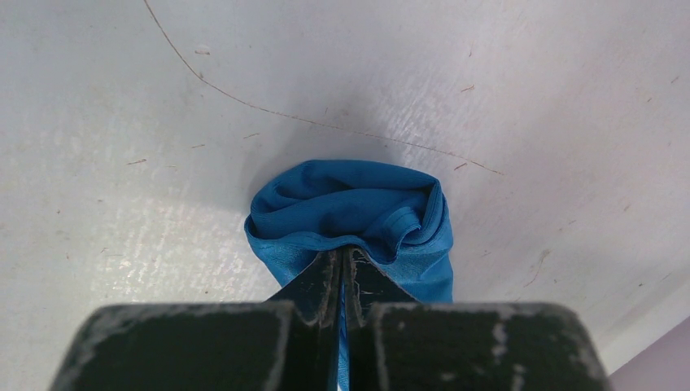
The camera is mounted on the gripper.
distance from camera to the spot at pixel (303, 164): 127 mm
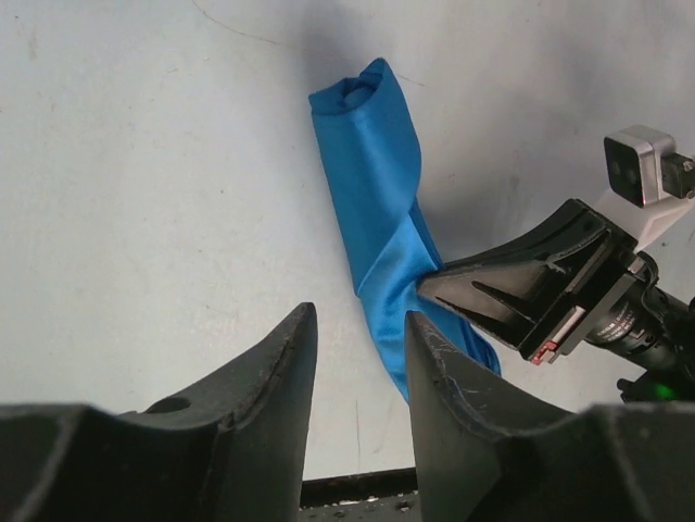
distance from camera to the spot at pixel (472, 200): 352 mm
